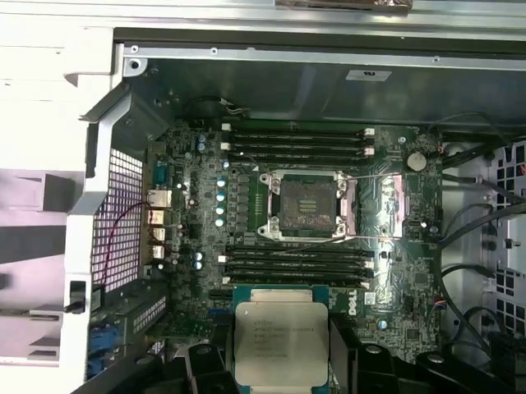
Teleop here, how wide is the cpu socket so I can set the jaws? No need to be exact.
87 mm
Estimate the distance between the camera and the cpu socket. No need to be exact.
344 mm
